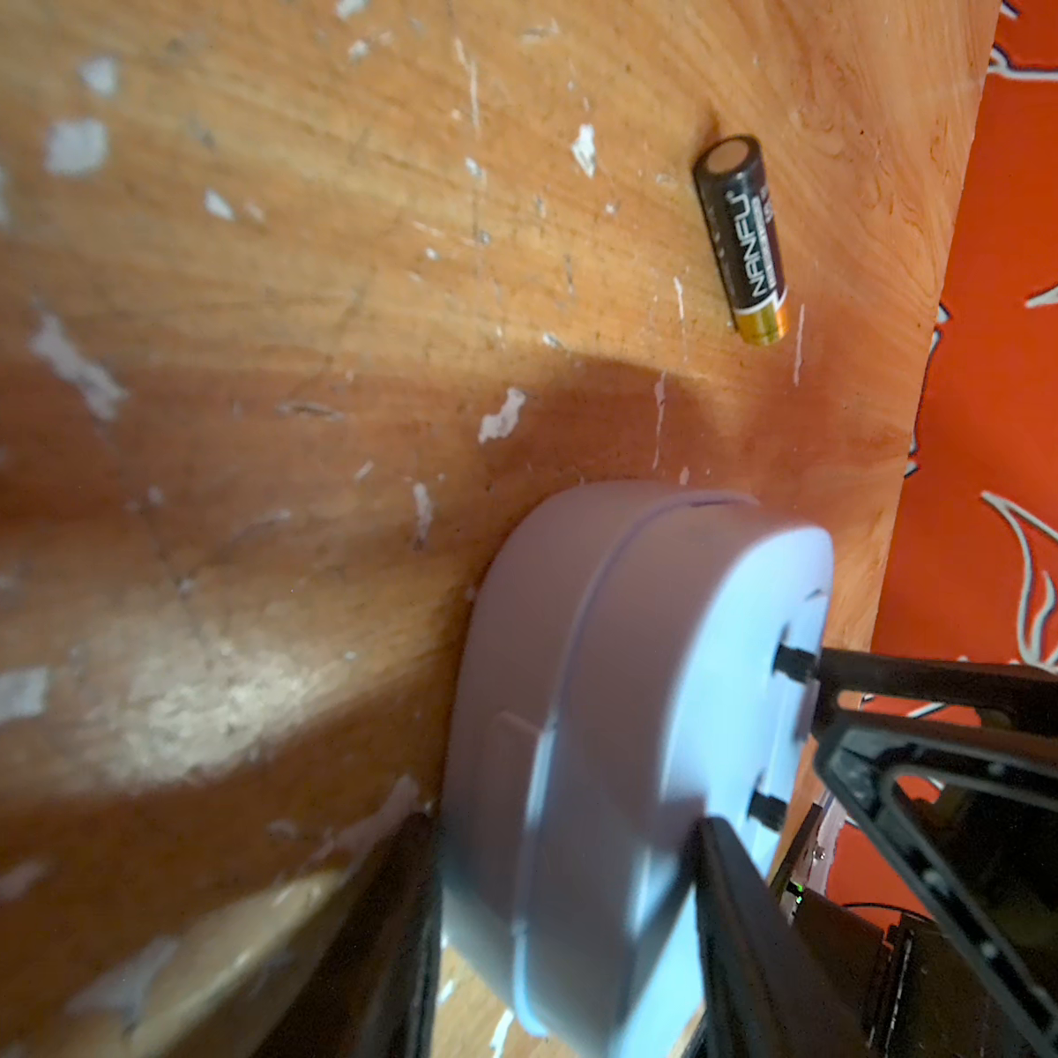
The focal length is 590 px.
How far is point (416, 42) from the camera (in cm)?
7.0
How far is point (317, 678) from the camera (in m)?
0.076
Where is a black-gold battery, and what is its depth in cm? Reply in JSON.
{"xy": [733, 192], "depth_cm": 12.6}
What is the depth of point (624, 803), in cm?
7.7
